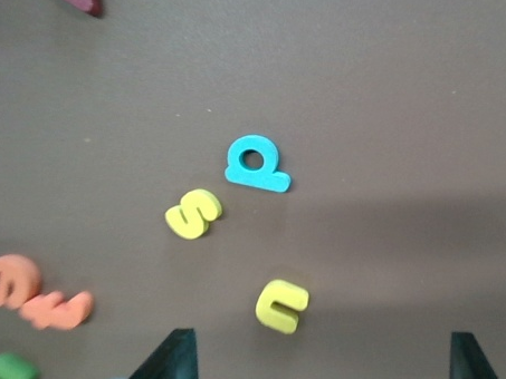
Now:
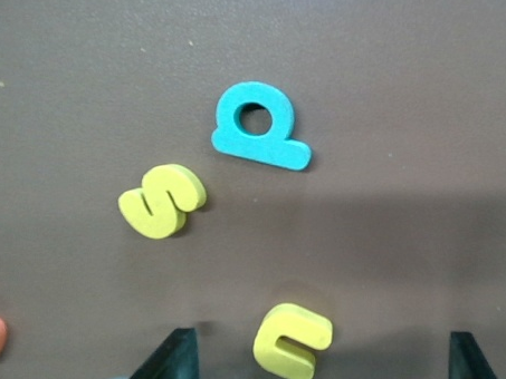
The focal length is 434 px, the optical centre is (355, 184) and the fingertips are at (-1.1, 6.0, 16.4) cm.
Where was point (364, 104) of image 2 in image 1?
[325, 146]
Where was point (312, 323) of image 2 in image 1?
[295, 292]
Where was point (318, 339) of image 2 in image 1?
[299, 303]
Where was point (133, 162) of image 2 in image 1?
[174, 188]
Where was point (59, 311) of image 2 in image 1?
[126, 288]
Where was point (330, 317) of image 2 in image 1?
[307, 288]
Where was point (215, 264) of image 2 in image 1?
[228, 255]
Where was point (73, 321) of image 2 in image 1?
[135, 295]
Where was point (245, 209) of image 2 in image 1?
[247, 217]
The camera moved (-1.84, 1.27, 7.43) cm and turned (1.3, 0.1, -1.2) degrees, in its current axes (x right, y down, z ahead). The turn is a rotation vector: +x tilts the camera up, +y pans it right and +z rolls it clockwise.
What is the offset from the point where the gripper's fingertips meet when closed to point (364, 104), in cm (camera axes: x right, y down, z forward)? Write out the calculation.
Match in image 1: (325, 146)
Lens distortion: small
Without the rotation = (325, 146) rotated by (-1.3, -0.1, 1.2) degrees = (325, 155)
Disparity in y = 155 - 104 = 51 px
Pixels from centre = 155 - 184 = -29 px
Depth = (focal length * move down - pixels from centre * move ahead) / disparity = (434 * 1.27 - (-29) * 7.43) / 51 = (551.18 - (-215.47)) / 51 = 766.65 / 51 = 15.0 cm
Right of the camera = (x - centre x) * depth / focal length = (364 - 355) * 15.0 / 434 = 0.3 cm
Down from the camera = (y - centre y) * depth / focal length = (104 - 184) * 15.0 / 434 = -2.8 cm
From the fingertips = (right, down, depth) - fingertips = (0.3, -2.8, 15.0) - (-1.1, 6.0, 16.4) = (1.4, -8.8, -1.4) cm
Would closing now pinch that exact spot? no
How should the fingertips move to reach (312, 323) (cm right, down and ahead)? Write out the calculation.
Match in image 1: (295, 292)
Lens distortion: small
Without the rotation = (295, 292) rotated by (-1.3, -0.1, 1.2) degrees = (292, 301)
Disparity in y = 301 - 323 = -22 px
Pixels from centre = 301 - 184 = 117 px
Depth = (focal length * move down - pixels from centre * move ahead) / disparity = (434 * 1.27 - 117 * 7.43) / (-22) = (551.18 - 869.31) / (-22) = -318.13 / (-22) = 14.5 cm
Right of the camera = (x - centre x) * depth / focal length = (312 - 355) * 14.5 / 434 = -1.4 cm
Down from the camera = (y - centre y) * depth / focal length = (323 - 184) * 14.5 / 434 = 4.6 cm
From the fingertips = (right, down, depth) - fingertips = (-1.4, 4.6, 14.5) - (-1.1, 6.0, 16.4) = (-0.3, -1.4, -1.9) cm
Would closing now pinch that exact spot? maybe
